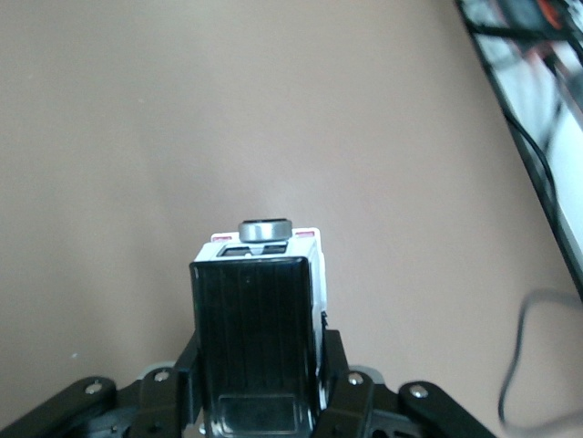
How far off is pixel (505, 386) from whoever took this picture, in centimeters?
32.6 cm.
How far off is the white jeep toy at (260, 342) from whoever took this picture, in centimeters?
12.1 cm.
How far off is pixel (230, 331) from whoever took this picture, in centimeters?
12.2 cm.
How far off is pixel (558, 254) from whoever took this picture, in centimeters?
34.3 cm.
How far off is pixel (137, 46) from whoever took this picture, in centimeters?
33.3 cm.
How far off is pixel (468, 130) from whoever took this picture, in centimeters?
34.8 cm.
